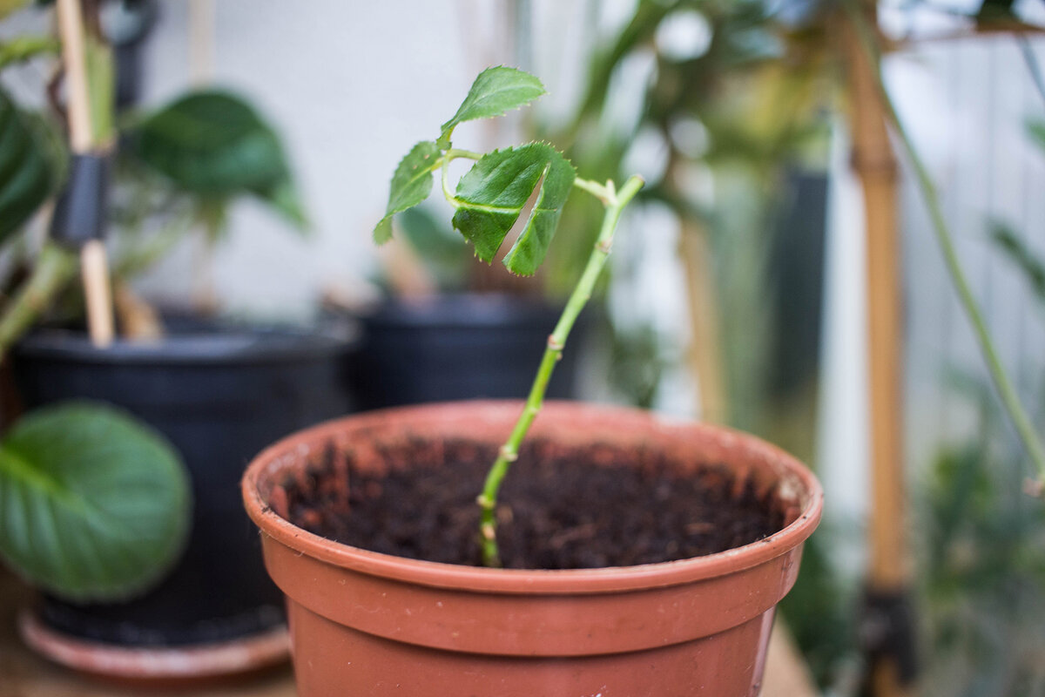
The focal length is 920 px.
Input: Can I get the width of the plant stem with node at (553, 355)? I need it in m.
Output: 0.004 m
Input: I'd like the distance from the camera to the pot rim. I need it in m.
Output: 0.214 m
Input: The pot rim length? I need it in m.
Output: 0.138 m
